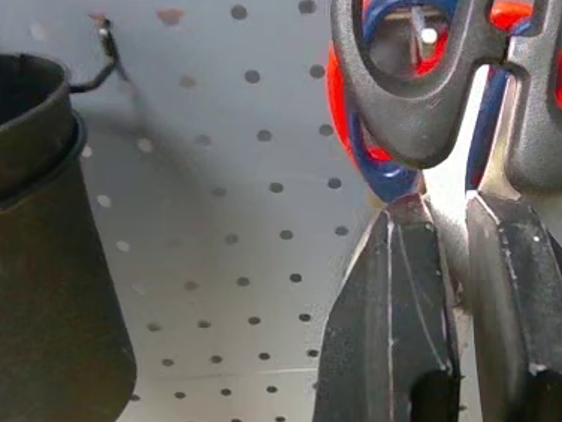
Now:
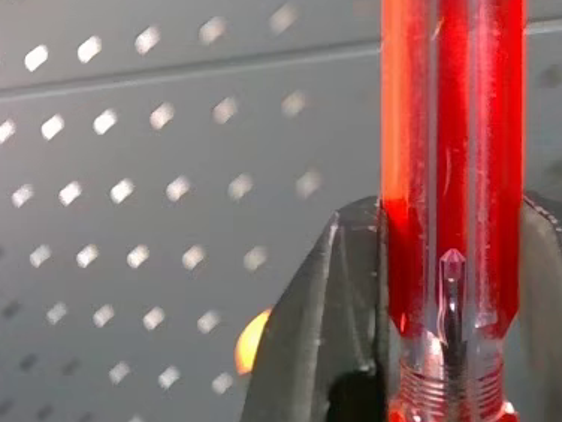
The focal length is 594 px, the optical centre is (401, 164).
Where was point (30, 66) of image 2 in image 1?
out of view
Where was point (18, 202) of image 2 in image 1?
out of view
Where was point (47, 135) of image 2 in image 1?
out of view
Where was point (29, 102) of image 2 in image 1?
out of view
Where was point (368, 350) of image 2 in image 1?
on the gripper
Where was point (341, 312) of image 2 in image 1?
on the gripper
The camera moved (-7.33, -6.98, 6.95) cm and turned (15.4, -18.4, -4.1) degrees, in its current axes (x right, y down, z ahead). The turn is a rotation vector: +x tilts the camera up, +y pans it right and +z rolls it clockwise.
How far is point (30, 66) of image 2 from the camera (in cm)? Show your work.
Match in image 1: out of view, so can't triangulate
Estimated depth ≈ 18.5 cm
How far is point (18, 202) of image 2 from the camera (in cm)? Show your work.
Match in image 1: out of view, so can't triangulate
Estimated depth ≈ 20.2 cm
